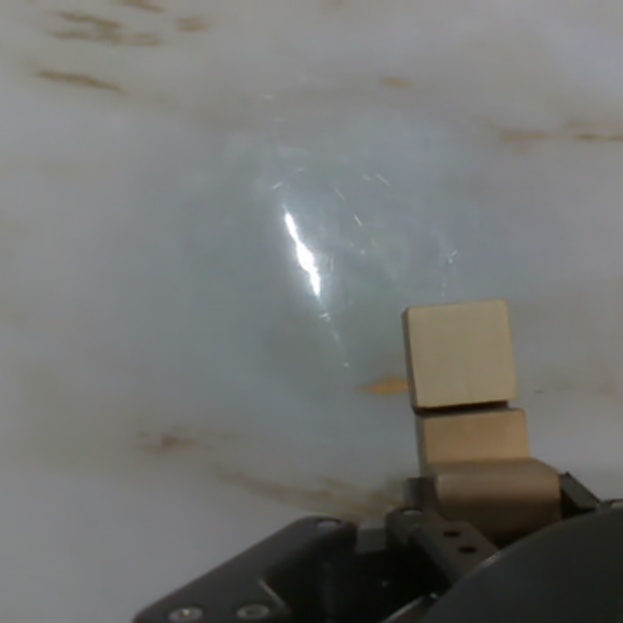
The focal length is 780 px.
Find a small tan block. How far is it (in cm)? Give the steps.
Pixel: (461, 366)
Edges: (406, 359), (511, 348)
Size in the image = √((511 − 406)² + (359 − 348)²) = 106 px
True size ≈ 3.1 cm
Distance = focal length × true size ÷ size in the image = 780 × 3.1 ÷ 106 = 22.8 cm
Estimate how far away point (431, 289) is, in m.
0.257
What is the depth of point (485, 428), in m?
0.222
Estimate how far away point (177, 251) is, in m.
0.259
